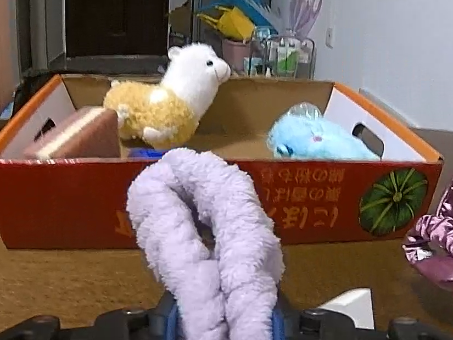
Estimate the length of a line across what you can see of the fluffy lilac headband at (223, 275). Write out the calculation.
Actual size ≈ 4.0 cm
Edge pixels: (170, 294), (282, 254)
Size in the image = √((282 − 170)² + (294 − 254)²) = 119 px
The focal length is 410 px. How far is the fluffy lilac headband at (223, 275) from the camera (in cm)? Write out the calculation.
Depth = focal length × actual size / size in the image = 410 × 4.0 / 119 = 13.8 cm
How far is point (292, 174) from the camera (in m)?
0.259
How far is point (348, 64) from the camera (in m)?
1.533
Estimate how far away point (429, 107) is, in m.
1.019
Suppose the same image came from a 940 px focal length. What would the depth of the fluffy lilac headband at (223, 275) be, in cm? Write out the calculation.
Depth = focal length × actual size / size in the image = 940 × 4.0 / 119 = 31.6 cm
